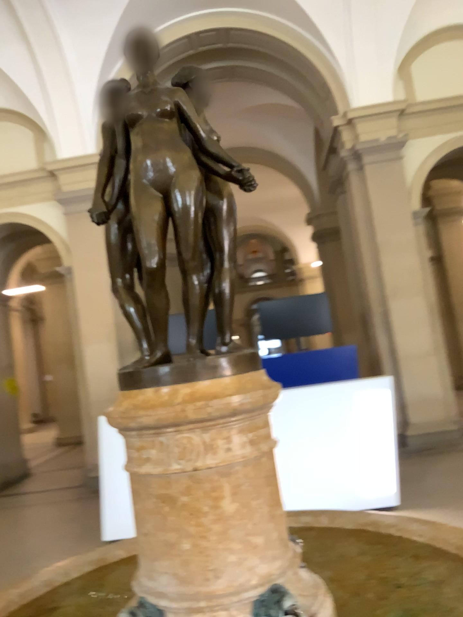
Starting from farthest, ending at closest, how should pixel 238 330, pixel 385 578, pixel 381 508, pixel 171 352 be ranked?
pixel 381 508
pixel 385 578
pixel 238 330
pixel 171 352

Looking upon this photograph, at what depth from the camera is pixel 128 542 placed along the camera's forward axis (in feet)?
7.52

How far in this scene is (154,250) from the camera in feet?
4.64

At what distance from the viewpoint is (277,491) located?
1510 millimetres

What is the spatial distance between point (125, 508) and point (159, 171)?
1505 mm

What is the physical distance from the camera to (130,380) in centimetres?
149

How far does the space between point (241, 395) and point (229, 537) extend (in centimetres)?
37

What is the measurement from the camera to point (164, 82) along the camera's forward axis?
1.58 metres

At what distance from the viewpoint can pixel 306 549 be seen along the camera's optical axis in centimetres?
212

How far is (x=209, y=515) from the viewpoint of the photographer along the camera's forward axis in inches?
53.3

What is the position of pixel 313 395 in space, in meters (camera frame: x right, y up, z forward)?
(0.73, -0.80, 4.71)

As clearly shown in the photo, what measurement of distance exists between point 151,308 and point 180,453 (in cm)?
40

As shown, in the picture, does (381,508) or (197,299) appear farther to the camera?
(381,508)

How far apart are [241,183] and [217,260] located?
0.83 feet

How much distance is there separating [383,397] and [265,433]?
350 centimetres

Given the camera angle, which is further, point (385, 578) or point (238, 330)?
point (385, 578)

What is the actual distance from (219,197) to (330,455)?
3620mm

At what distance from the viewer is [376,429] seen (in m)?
4.66

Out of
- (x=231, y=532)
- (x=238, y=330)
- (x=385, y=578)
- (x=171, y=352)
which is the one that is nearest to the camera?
(x=231, y=532)

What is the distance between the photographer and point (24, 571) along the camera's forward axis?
204 cm

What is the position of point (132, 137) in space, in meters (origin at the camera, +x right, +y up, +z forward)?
(-0.29, 0.49, 1.50)

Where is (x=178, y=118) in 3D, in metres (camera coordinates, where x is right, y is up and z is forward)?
(-0.16, 0.55, 1.52)

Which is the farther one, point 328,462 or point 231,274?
point 328,462
